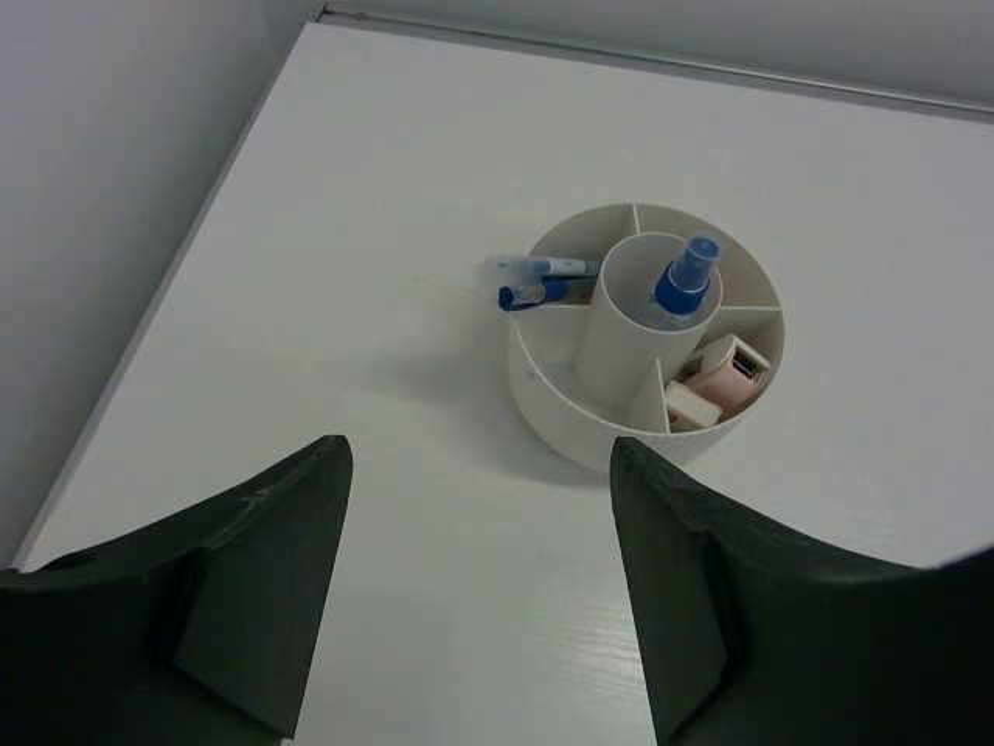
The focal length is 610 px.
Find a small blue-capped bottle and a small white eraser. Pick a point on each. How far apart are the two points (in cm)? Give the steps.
Small blue-capped bottle: at (681, 288), depth ≈ 28.3 cm
Small white eraser: at (691, 412), depth ≈ 31.1 cm
Difference in the image plane ≈ 6.1 cm
Depth difference = 31.1 - 28.3 = 2.8 cm
Distance = √(difference in the image plane² + depth difference²) = √(6.1² + 2.8²) = 6.7 cm
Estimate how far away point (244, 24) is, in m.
0.60
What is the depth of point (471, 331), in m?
0.42
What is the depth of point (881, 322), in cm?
43.3
